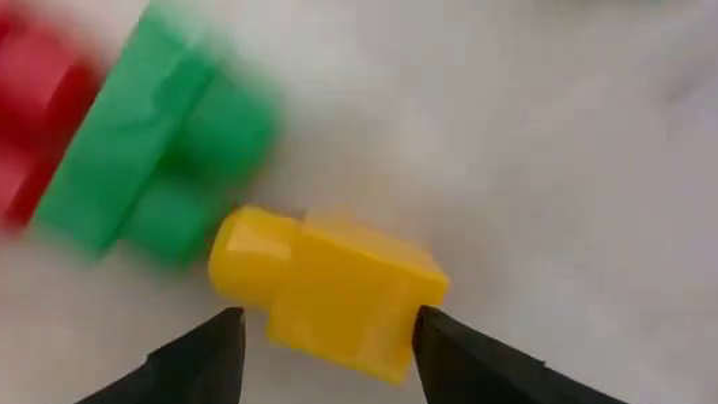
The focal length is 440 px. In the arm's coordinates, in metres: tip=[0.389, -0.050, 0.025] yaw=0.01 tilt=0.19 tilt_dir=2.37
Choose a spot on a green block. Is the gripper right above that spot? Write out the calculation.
Green block: pixel (162, 162)
Where the gripper would land: (336, 322)
Error right in the image: about -0.044 m
Error up in the image: about 0.038 m
Image right, in the arm's axes = (cos(yaw), sin(yaw)) = (cos(0.01), sin(0.01)) = (1.000, 0.010)
Image up, in the arm's axes = (-sin(yaw), cos(yaw)) = (-0.010, 1.000)
Move = error right * image right + error up * image up = -0.044 * (1.000, 0.010) + 0.038 * (-0.010, 1.000) = (-0.044, 0.038) m
Goal = tip + move = (0.389, -0.050) + (-0.044, 0.038) = (0.345, -0.012) m
Length of the move = sqrt((-0.044)^2 + 0.038^2) = 0.058 m
Lined up (within 0.02 m)? 0.058 >= 0.02, so no
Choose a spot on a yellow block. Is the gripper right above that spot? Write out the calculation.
Yellow block: pixel (331, 294)
Where the gripper would land: (336, 322)
Error right in the image: about -0.001 m
Error up in the image: about 0.007 m
Image right, in the arm's axes = (cos(yaw), sin(yaw)) = (cos(0.01), sin(0.01)) = (1.000, 0.010)
Image up, in the arm's axes = (-sin(yaw), cos(yaw)) = (-0.010, 1.000)
Move = error right * image right + error up * image up = -0.001 * (1.000, 0.010) + 0.007 * (-0.010, 1.000) = (-0.001, 0.007) m
Goal = tip + move = (0.389, -0.050) + (-0.001, 0.007) = (0.388, -0.043) m
Length of the move = sqrt((-0.001)^2 + 0.007^2) = 0.007 m
Lined up (within 0.02 m)? 0.007 < 0.02, so yes
